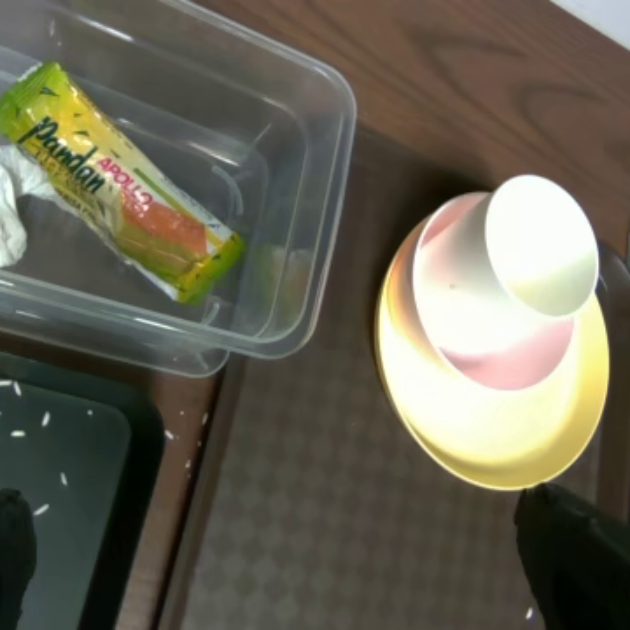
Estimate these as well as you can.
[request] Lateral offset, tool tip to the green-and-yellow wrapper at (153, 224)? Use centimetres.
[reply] It's 6.2 cm to the left.
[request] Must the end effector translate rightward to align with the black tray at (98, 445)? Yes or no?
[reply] no
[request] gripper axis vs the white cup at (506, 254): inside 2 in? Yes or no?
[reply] no
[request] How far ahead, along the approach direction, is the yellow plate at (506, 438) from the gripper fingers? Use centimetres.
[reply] Something like 23.0 cm.
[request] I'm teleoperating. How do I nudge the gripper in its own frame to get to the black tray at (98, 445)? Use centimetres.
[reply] The hand-frame displacement from the fingertips to the black tray at (98, 445) is 8.8 cm to the left, 11.3 cm down and 15.8 cm forward.
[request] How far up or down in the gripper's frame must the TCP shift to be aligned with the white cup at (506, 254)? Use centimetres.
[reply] The up/down move of the end effector in its own frame that lines it up with the white cup at (506, 254) is 2.9 cm down.
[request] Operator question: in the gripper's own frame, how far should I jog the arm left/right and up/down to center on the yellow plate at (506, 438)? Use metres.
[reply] It's 0.154 m to the right and 0.165 m down in the gripper's frame.
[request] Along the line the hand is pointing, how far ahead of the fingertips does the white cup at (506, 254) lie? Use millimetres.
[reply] Estimated 209 mm.
